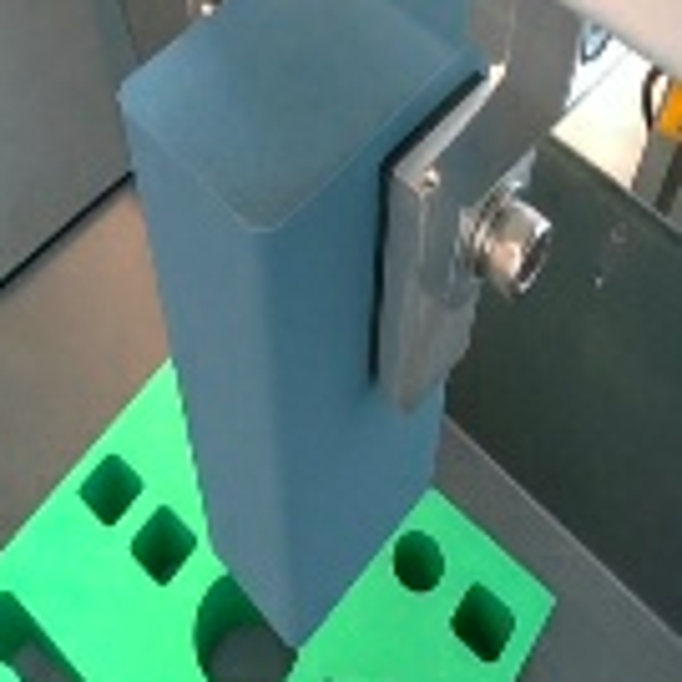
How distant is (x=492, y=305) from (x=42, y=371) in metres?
0.28

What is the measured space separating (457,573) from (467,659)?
0.115 feet

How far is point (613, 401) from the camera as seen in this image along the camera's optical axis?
16.62 inches

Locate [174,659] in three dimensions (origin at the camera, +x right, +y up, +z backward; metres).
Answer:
(-0.080, -0.115, -0.368)

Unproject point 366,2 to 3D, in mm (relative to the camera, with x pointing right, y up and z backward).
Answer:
(4, 41, -131)

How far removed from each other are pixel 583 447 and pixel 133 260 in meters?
0.31

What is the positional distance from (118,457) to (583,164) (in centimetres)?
26.1

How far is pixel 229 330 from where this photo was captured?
0.13m

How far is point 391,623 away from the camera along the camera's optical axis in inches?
15.14

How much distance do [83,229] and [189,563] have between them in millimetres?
244

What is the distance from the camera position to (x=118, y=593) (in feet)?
1.25

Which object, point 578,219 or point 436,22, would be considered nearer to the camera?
point 436,22

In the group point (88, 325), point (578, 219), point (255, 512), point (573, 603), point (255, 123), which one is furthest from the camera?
point (88, 325)

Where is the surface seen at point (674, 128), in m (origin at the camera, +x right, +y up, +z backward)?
(0.171, 0.081, -0.421)

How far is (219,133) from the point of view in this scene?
0.12m

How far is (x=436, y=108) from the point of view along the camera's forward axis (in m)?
0.13

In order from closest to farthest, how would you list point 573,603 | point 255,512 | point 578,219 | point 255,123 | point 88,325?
1. point 255,123
2. point 255,512
3. point 578,219
4. point 573,603
5. point 88,325

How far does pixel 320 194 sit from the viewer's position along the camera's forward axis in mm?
114

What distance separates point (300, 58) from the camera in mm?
125

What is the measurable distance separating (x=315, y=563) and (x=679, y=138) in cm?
32.6

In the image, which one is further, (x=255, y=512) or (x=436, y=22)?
(x=255, y=512)

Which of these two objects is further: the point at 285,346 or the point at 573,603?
the point at 573,603

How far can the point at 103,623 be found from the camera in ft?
1.23
